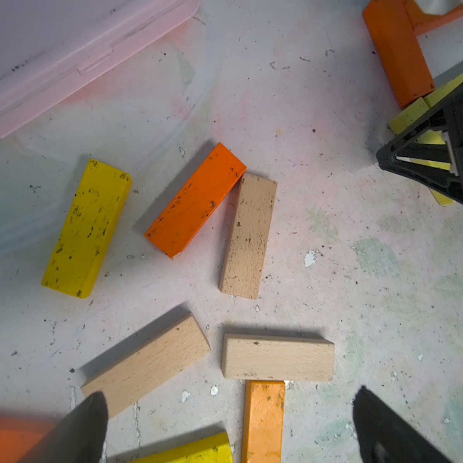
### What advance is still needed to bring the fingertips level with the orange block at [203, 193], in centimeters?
12.8 centimeters

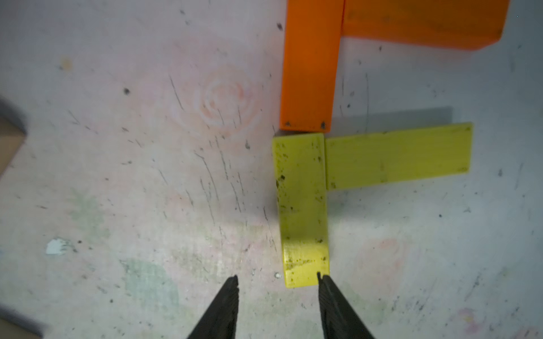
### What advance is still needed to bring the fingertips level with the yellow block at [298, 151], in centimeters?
4.1 centimeters

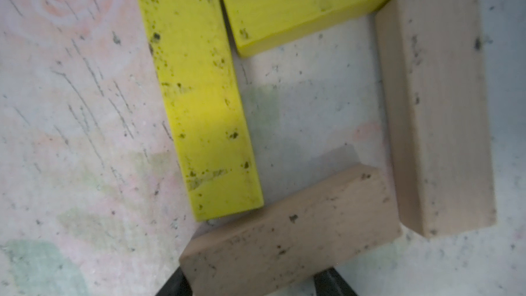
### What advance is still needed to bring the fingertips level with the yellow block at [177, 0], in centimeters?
2.7 centimeters

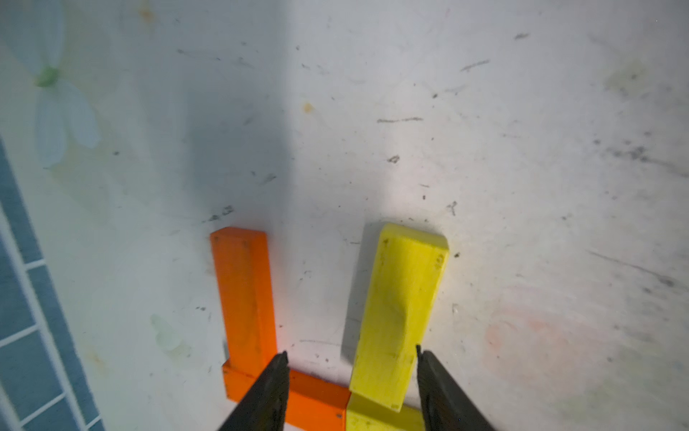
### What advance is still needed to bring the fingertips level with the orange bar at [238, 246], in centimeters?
4.7 centimeters

